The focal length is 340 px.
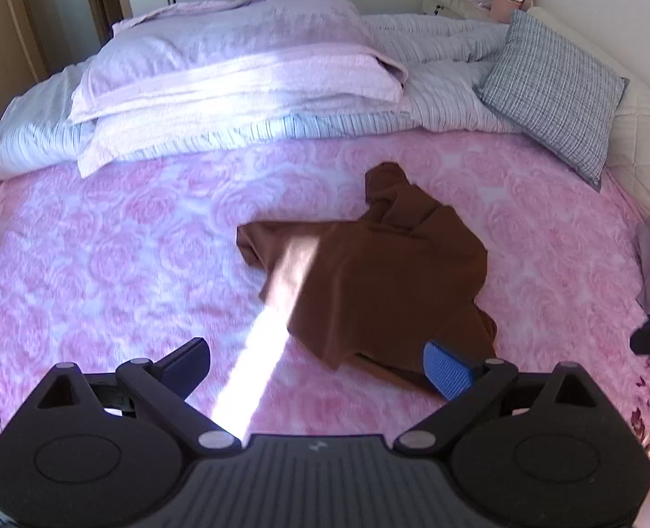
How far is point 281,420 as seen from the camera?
1.311 feet

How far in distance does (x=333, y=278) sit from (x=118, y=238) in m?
0.426

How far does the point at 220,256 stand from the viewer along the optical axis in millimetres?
557

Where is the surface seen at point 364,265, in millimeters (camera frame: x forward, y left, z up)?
(484, -56, -2)

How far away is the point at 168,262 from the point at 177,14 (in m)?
0.663

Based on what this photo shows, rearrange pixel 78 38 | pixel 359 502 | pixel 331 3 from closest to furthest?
pixel 359 502, pixel 331 3, pixel 78 38

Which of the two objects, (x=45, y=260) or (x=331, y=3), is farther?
(x=331, y=3)

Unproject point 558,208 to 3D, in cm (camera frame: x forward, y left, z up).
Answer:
(63.5, -53.0, 12.2)

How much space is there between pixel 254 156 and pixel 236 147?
0.054 m

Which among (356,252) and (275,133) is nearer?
(356,252)

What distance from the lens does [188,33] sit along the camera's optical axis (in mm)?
564

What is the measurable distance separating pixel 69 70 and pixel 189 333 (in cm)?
113.5

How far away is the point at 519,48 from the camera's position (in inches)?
25.54

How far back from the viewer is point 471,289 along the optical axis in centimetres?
50.5

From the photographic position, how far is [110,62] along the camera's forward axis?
1.715 ft

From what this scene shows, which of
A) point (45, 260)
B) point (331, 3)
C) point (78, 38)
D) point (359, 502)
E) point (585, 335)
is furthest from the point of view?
point (78, 38)

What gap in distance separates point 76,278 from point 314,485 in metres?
0.656

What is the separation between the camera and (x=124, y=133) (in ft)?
1.999

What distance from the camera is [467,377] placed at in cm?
10.1

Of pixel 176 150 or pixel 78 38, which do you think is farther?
pixel 78 38

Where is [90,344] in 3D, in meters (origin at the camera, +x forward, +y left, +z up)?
(0.444, 0.375, -0.132)

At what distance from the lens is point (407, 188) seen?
56.5cm

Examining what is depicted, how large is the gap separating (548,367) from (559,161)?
59.1 cm
